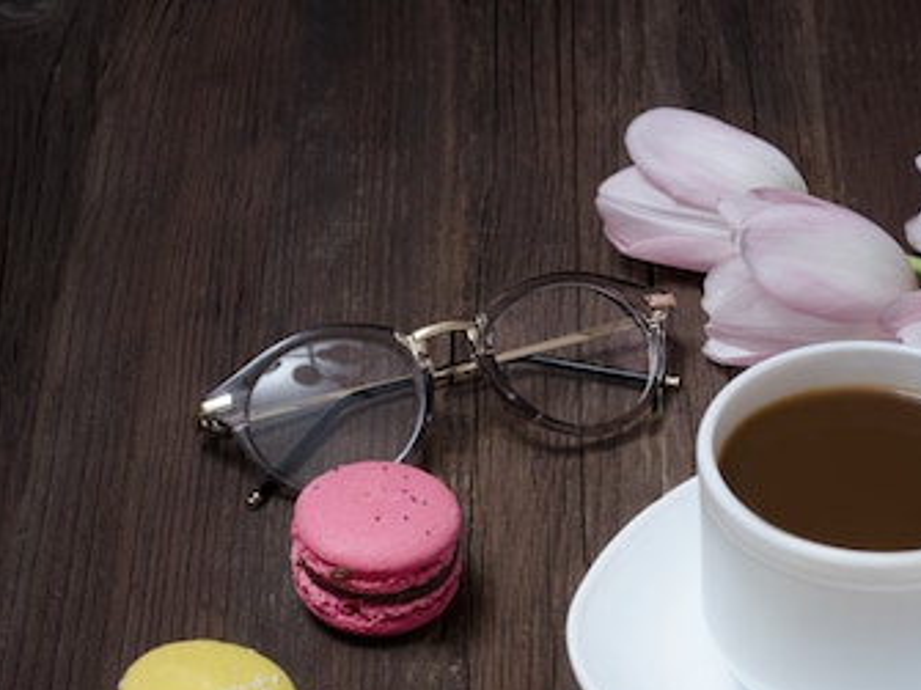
Query: Is the eyeglasses out past 2000 mm from the camera?
Result: no
Query: What's the depth of the white ceramic cup in this frame? Use a full sentence.
Result: In this image, the depth of the white ceramic cup is roughly 843 mm.
Query: Is the point at (848, 677) or is the point at (292, 279) the farther one from the camera? Use a full sentence.
Result: Comparing how far the point at (848, 677) and the point at (292, 279) are from the camera, the farther is the point at (292, 279).
Query: Please determine how far apart the point at (292, 279) and the glasses lens @ (336, 405) are. Use a full sentence.
Result: The segment joining the point at (292, 279) and the glasses lens @ (336, 405) has a length of 77 mm.
Query: If I'm looking through this camera, how far away is the glasses lens @ (336, 405)? Use a full sentence.
Result: Seen from the camera, the glasses lens @ (336, 405) lies at a depth of 987 mm.
